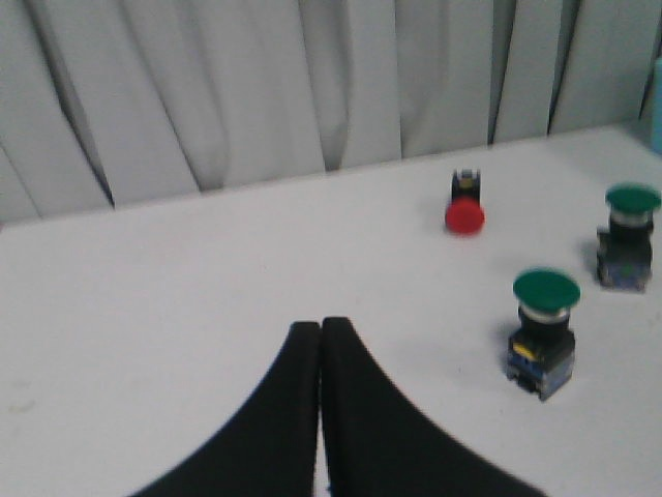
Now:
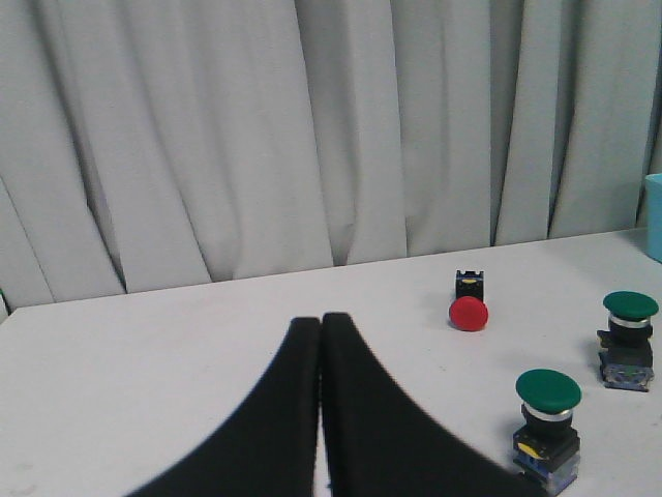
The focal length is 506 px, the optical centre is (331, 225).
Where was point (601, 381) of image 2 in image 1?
[599, 281]
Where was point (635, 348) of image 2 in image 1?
[635, 247]
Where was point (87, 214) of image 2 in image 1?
[60, 125]
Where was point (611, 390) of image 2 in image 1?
[609, 290]
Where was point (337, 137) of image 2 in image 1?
[325, 29]
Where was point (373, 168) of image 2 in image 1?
[365, 63]
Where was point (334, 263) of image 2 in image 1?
[326, 167]
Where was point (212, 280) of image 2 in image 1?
[200, 188]
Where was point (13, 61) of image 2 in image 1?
out of view
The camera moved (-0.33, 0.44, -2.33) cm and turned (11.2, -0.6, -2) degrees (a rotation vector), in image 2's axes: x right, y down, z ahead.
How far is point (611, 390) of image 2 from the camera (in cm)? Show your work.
Same point in image 1: (609, 290)
Lens distortion: small
Without the rotation = (609, 290) rotated by (-11.2, 0.6, 2) degrees = (625, 406)
Disparity in y = 406 − 390 = 16 px
Pixels from centre = 406 − 225 = 181 px
Depth = (focal length × move down − pixels from centre × move ahead) ÷ disparity = (506 × 0.44 − 181 × (-2.33)) ÷ 16 = (222.64 − (-421.73)) ÷ 16 = 644.37 ÷ 16 = 40.3 cm
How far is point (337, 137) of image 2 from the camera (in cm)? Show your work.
Same point in image 1: (325, 29)
Lens distortion: small
Without the rotation = (325, 29) rotated by (-11.2, 0.6, 2) degrees = (335, 136)
Disparity in x = 335 − 337 = -2 px, too small to triangulate
Depth ≈ 62.9 cm
